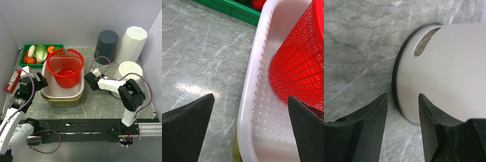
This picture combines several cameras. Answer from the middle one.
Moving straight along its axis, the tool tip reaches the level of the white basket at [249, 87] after 25 mm.
